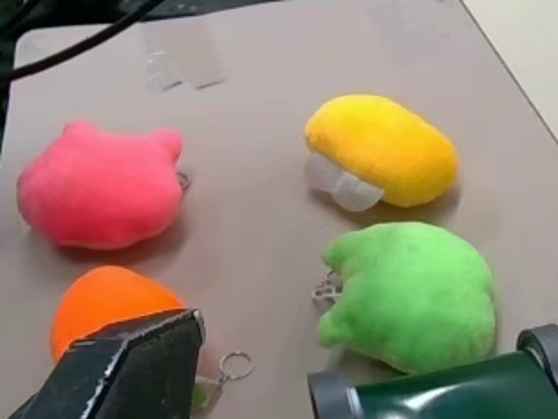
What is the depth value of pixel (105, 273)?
About 380 millimeters
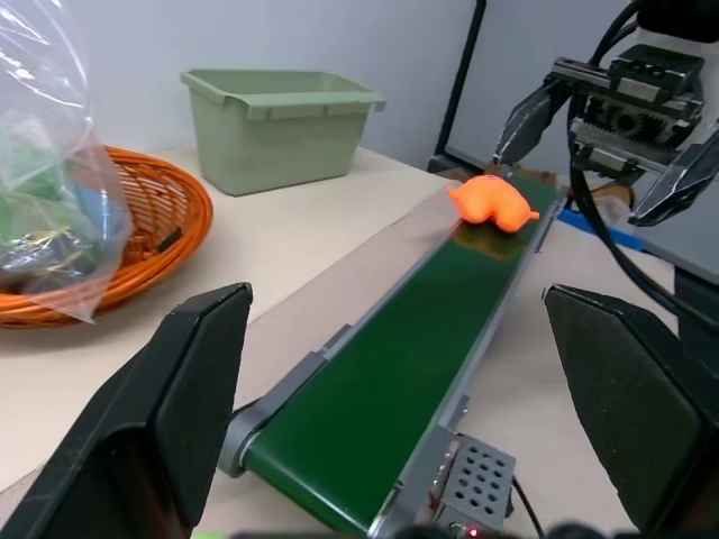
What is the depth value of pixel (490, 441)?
About 347 millimeters
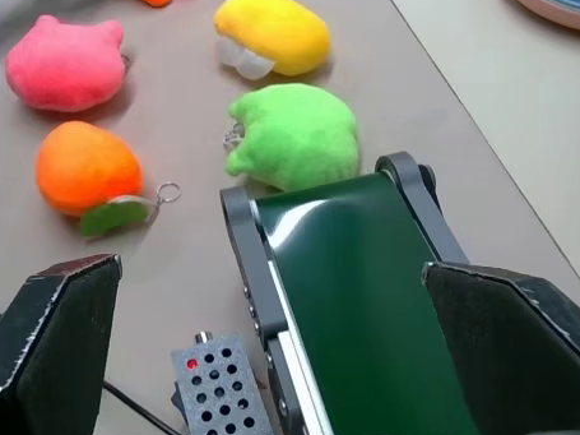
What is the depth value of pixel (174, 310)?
About 309 millimeters
